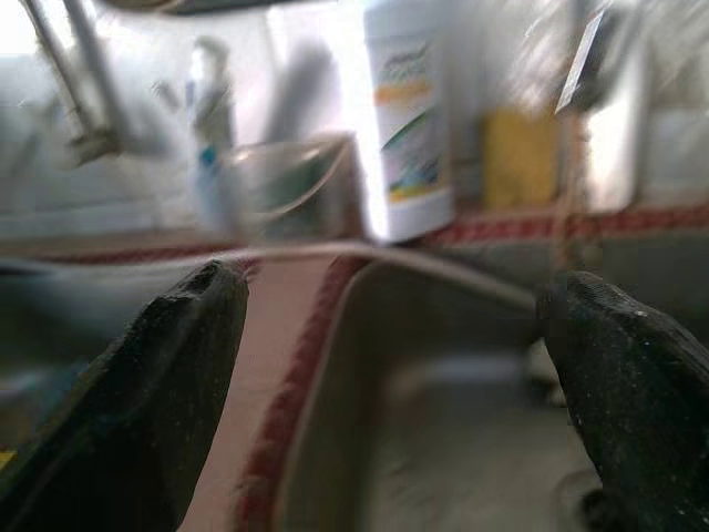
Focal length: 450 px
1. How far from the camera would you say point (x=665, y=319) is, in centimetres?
Somewhere near 7.5 centimetres.
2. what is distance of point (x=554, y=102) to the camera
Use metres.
Point (x=554, y=102) sits about 0.340 metres away.
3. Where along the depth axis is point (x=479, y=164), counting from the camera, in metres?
Depth: 0.435 metres.
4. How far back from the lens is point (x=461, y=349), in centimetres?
44.1 centimetres from the camera.
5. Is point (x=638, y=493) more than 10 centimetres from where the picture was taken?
nope
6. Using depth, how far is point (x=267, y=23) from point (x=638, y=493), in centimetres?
That's roughly 45.3 centimetres.
